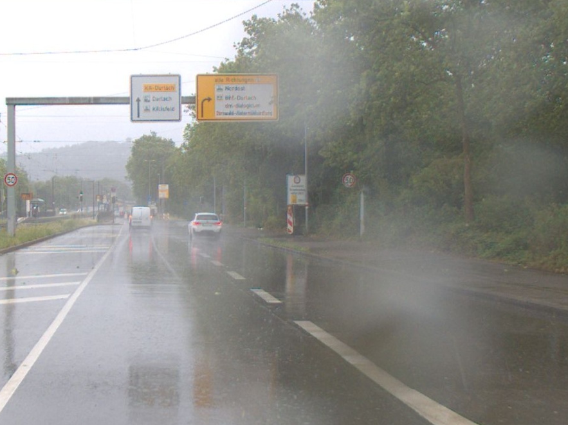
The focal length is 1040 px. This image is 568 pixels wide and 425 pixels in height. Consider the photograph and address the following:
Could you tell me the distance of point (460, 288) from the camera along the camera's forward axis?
20.9 meters

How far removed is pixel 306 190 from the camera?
5748cm

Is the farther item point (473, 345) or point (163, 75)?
point (163, 75)

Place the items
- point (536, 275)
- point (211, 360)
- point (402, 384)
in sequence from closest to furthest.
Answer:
1. point (402, 384)
2. point (536, 275)
3. point (211, 360)

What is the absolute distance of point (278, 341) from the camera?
46.3 meters

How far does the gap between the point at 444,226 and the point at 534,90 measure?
839 cm

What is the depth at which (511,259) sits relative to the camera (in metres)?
28.7

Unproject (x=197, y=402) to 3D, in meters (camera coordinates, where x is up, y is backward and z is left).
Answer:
(-8.04, -45.81, 3.84)

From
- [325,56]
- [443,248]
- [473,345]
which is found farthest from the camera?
[325,56]

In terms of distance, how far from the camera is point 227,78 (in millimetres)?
45915

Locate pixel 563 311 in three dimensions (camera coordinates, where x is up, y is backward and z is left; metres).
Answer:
(-1.48, -16.80, -4.35)

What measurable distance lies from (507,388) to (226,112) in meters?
37.2

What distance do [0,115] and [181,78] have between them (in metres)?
8.08

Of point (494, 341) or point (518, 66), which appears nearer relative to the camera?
point (494, 341)

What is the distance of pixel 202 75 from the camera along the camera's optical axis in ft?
150

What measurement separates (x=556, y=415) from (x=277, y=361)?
3839 cm

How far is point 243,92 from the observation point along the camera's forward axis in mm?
45986

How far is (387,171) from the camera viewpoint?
44403 millimetres

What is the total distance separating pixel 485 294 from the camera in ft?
64.7

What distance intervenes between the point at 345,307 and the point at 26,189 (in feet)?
49.6

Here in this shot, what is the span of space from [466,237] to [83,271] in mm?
19440

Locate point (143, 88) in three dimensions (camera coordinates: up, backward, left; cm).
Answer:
(521, -4544, 619)
